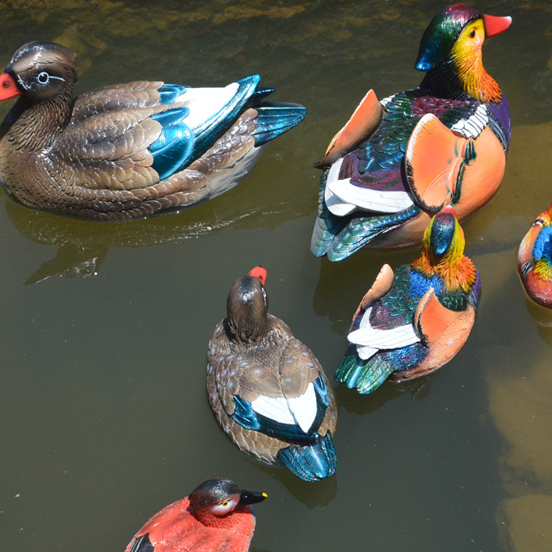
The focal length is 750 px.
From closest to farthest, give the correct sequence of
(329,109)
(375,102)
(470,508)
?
(470,508) < (375,102) < (329,109)

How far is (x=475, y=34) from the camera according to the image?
5.15 meters

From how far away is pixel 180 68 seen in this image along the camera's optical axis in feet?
20.9

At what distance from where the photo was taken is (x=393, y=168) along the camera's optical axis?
478 centimetres

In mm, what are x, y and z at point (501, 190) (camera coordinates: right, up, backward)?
(1680, 632, -5594)

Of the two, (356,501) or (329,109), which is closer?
(356,501)

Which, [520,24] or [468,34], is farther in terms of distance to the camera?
[520,24]

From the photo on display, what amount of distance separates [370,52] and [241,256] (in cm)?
227

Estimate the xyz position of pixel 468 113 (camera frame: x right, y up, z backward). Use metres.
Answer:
(1.29, 1.09, -5.07)

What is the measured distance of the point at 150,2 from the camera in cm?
673

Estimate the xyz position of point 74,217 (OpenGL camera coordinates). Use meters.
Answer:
(-1.47, 0.43, -5.57)

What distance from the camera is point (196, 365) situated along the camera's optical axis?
4811 mm

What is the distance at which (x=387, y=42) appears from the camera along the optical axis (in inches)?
252

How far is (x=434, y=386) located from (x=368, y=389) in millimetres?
569

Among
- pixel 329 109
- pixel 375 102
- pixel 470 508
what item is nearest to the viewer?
pixel 470 508

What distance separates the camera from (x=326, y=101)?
6145 mm

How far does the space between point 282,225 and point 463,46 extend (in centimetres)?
174

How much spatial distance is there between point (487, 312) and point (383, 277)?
3.15ft

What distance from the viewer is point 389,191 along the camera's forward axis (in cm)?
475

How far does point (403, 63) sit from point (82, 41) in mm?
2731

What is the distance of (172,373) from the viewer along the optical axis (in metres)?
4.78

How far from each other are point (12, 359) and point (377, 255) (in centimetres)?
253

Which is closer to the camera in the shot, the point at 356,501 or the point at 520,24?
the point at 356,501
